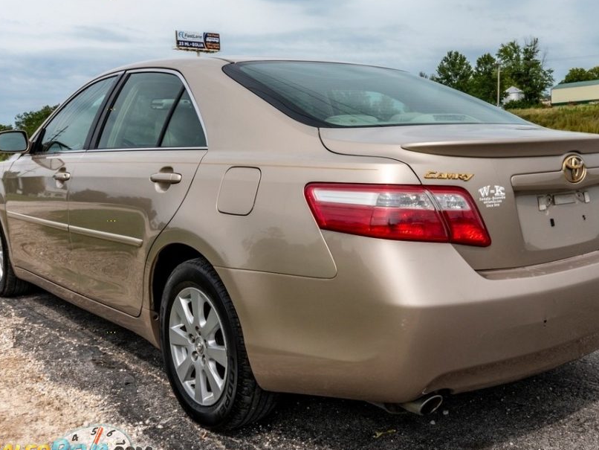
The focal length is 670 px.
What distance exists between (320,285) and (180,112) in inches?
54.0

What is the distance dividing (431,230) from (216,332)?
1.05 metres

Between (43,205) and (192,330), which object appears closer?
(192,330)

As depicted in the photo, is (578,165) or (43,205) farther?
(43,205)

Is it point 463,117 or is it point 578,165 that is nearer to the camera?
point 578,165

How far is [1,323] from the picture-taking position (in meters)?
4.62

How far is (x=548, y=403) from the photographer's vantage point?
3047 mm

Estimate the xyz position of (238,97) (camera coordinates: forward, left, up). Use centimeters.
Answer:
(294, 26, 56)

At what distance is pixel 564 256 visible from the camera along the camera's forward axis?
98.1 inches

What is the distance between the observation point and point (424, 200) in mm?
2210

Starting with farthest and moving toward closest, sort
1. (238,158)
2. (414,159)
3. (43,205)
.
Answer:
(43,205)
(238,158)
(414,159)

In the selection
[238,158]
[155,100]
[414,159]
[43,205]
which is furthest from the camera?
[43,205]

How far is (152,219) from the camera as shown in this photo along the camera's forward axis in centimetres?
305

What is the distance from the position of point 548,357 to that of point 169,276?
64.8 inches

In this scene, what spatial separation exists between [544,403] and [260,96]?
6.19 feet

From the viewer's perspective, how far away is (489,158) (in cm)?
231

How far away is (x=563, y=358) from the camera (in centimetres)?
251

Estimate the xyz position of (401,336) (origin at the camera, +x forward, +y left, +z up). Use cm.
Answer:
(214, -33, -36)

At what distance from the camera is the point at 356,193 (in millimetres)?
2249

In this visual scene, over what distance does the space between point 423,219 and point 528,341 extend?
1.92 ft

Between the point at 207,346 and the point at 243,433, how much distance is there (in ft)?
1.32

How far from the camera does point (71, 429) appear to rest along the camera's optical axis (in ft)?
9.72

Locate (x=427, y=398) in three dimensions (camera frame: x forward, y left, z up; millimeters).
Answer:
(2295, -440, -594)
